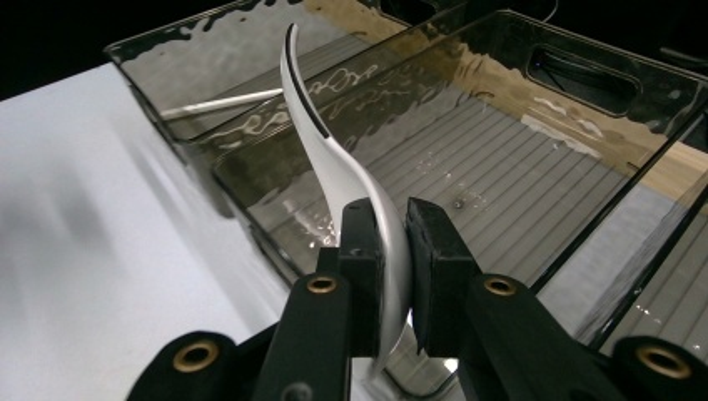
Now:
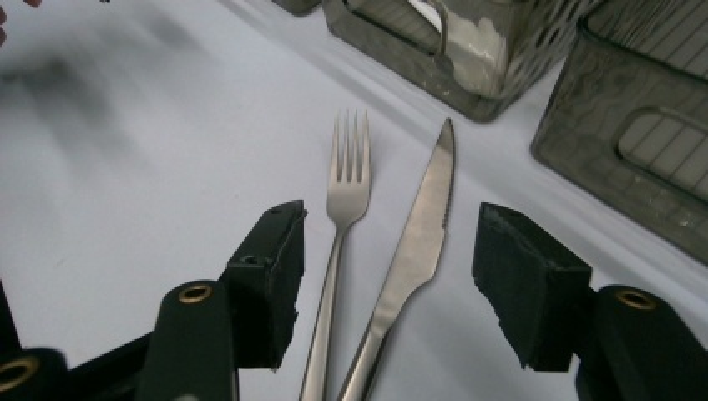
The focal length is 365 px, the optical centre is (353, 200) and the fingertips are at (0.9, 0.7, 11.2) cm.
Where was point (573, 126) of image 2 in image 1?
out of view
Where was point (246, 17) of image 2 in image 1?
[171, 211]
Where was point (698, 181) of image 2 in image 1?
out of view
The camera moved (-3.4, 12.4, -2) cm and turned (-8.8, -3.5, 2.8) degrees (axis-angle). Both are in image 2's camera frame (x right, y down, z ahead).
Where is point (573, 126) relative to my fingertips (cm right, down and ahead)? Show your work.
In image 1: out of view, so can't triangulate
Depth ~ 16.1 cm
Right of the camera = (x - centre x) * depth / focal length = (573 - 353) * 16.1 / 365 = 9.7 cm
Down from the camera = (y - centre y) * depth / focal length = (126 - 200) * 16.1 / 365 = -3.3 cm
From the fingertips = (right, down, depth) - fingertips = (9.7, -3.3, 16.1) - (0.9, 0.7, 11.2) = (8.8, -4.0, 4.9) cm
Would the fingertips close on that exact spot? no
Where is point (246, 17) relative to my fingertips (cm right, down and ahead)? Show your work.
In image 1: (171, 211)
Lens distortion: small
With the camera's turn undone = (171, 211) rotated by (8.8, 3.5, -2.8) degrees = (197, 163)
Parallax in y = 163 - 17 = 146 px
Pixels from centre = 163 - 200 = -37 px
Depth = (focal length * move down - pixels from centre * move ahead) / parallax = (365 * 12.4 - (-37) * (-2)) / 146 = (4526 - 74) / 146 = 4452 / 146 = 30.5 cm
Right of the camera ~ -9.1 cm
Down from the camera ~ -15.4 cm
From the fingertips = (right, down, depth) - fingertips = (-9.1, -15.4, 30.5) - (0.9, 0.7, 11.2) = (-10.0, -16.1, 19.3) cm
Would the fingertips close on that exact spot? no
